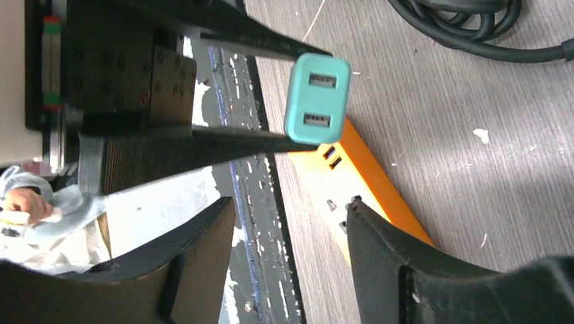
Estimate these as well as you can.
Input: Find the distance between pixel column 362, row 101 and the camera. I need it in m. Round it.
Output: I'd estimate 0.27 m.
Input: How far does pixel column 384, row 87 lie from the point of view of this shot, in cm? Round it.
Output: It's 25 cm away.
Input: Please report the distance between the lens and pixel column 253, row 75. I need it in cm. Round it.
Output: Its depth is about 37 cm.
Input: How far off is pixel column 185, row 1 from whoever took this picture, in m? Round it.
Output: It's 0.14 m away.
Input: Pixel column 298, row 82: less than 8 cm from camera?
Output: no
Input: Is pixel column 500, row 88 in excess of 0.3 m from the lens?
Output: no
